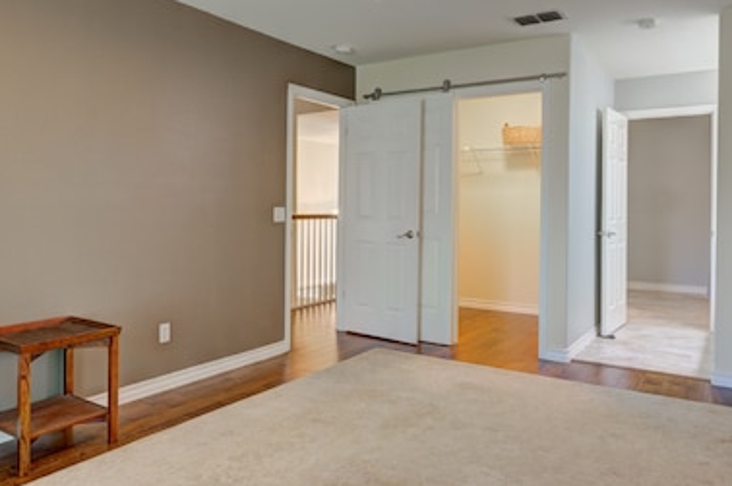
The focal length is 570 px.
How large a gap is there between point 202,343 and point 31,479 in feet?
5.06

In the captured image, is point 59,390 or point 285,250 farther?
point 285,250

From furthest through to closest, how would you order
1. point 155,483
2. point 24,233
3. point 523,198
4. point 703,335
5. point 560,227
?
point 523,198
point 703,335
point 560,227
point 24,233
point 155,483

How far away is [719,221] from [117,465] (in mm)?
3869

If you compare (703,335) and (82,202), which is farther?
(703,335)

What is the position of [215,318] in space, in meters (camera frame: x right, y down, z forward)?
(-1.07, 0.53, 4.20)

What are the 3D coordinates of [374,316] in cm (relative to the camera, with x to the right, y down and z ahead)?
(9, 66, 530)

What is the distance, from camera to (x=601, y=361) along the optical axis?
178 inches

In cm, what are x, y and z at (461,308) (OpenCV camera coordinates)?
(114, 76, 680)

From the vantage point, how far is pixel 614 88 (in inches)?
226

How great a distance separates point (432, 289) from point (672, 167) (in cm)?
509

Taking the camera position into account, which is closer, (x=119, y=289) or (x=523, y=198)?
(x=119, y=289)

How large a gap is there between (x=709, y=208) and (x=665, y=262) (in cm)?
95

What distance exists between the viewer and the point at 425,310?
5.14 metres

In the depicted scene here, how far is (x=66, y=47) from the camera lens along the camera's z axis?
3.21 m

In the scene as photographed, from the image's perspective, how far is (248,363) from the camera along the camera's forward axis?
175 inches

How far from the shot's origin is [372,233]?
529 centimetres

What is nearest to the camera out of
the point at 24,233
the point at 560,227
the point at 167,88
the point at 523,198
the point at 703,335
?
the point at 24,233

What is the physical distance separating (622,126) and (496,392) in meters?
3.18

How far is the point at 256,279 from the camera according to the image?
4517 mm

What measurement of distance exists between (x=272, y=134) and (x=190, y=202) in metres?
0.95

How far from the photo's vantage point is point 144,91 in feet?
11.9

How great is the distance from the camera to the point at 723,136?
3733 millimetres
